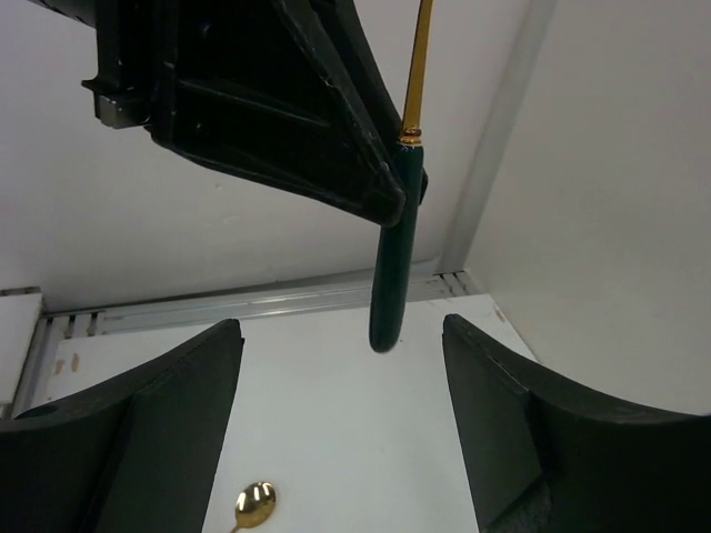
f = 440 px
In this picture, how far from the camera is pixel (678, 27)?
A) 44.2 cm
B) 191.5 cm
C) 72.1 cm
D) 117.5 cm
A
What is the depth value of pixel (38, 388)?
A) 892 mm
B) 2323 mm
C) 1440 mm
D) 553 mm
D
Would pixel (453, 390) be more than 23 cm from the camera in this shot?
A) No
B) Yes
A
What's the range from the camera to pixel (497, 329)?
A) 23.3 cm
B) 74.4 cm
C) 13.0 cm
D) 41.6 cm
B
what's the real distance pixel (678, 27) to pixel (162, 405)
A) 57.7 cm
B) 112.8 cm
A
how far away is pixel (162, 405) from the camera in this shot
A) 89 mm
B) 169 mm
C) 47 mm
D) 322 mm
A
